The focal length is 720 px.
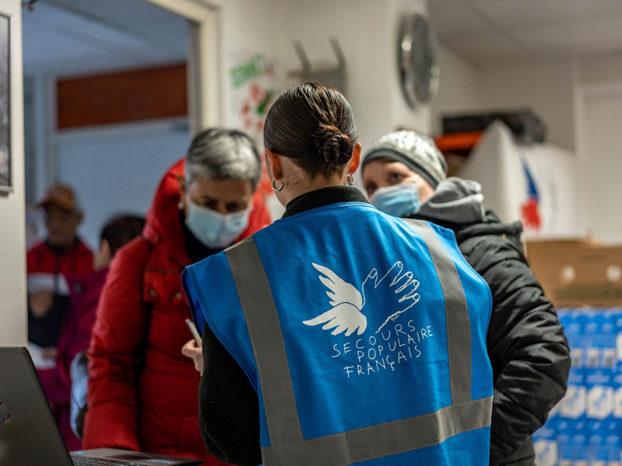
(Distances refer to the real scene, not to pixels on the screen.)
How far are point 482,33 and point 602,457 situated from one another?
11.8 ft

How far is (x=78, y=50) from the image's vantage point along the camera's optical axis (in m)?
5.35

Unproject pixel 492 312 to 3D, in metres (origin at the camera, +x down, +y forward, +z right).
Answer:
(0.16, 1.48, 0.37)

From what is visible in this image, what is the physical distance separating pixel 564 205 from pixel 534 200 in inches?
30.9

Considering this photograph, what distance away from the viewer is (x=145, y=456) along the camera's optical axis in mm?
1532

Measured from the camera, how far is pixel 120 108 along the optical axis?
18.3 ft

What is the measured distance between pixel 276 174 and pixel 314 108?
13 centimetres

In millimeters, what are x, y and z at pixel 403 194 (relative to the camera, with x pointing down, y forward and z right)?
(-97, 1819, 231)

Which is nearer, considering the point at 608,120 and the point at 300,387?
the point at 300,387

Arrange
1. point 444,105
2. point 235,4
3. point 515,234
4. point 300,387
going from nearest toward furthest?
point 300,387, point 515,234, point 235,4, point 444,105

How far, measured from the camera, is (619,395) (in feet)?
8.23

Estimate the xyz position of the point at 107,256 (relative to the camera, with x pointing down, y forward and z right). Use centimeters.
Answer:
(9, 284, -80)

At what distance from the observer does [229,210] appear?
1903mm

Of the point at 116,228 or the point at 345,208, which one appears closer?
the point at 345,208

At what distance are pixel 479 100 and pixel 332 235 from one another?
5.49 m

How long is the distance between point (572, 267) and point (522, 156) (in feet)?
5.97

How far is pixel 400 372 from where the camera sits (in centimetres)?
112

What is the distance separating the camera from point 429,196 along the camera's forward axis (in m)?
1.71

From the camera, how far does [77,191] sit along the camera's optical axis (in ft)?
21.1

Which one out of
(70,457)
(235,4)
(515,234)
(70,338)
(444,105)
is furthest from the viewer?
(444,105)

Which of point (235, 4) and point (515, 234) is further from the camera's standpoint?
point (235, 4)

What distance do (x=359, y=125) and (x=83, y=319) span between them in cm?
177

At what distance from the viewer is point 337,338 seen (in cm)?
109
